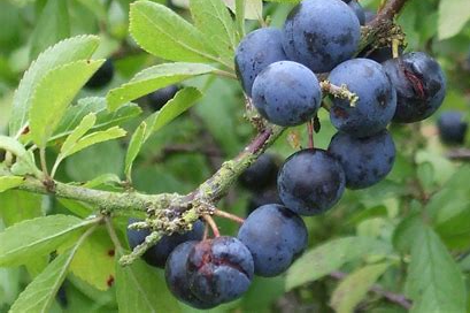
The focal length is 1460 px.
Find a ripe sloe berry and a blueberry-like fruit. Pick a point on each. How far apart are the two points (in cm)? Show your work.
Ripe sloe berry: pixel (321, 32), depth ≈ 24.2 cm
Blueberry-like fruit: pixel (367, 94), depth ≈ 24.0 cm
Difference in the image plane ≈ 1.3 cm
Depth difference = 24.2 - 24.0 = 0.2 cm
Total distance = √(difference in the image plane² + depth difference²) = √(1.3² + 0.2²) = 1.3 cm
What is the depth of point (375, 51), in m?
0.260
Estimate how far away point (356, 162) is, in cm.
25.3
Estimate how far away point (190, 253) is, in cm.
24.8
